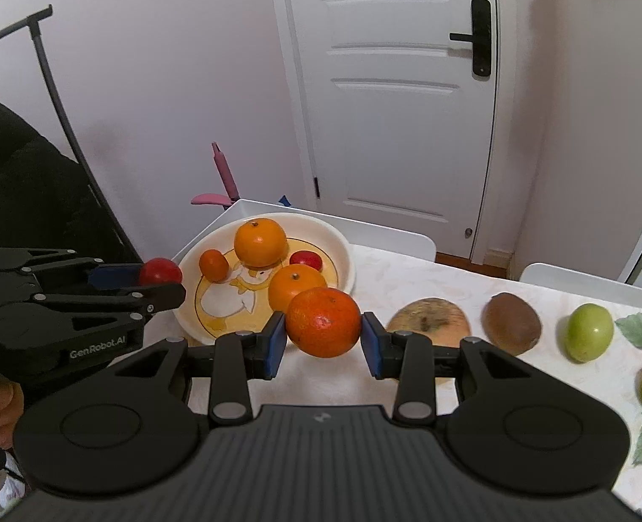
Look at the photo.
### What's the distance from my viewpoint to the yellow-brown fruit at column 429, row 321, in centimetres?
approx. 22.5 cm

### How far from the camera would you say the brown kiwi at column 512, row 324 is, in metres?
approx. 0.240 m

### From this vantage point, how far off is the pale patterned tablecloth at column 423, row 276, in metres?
approx. 0.333 m

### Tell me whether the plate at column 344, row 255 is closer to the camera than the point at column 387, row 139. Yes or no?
yes

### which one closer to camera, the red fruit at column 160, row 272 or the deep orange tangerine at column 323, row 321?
the deep orange tangerine

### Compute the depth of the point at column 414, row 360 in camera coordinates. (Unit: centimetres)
approx. 8.1 cm

